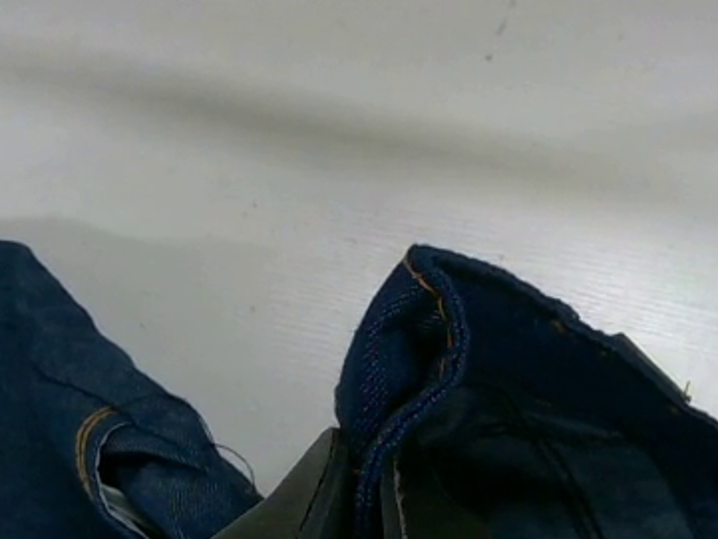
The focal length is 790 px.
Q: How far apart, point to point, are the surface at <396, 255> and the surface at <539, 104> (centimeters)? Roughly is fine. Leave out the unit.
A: 13
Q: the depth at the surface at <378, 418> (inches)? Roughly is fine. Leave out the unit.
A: 5
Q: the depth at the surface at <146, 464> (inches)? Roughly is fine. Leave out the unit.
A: 15
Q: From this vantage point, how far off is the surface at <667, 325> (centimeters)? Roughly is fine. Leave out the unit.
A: 43
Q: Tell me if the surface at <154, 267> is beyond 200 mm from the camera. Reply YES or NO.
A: YES.
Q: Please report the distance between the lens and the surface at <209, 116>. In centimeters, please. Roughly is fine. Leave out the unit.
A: 46
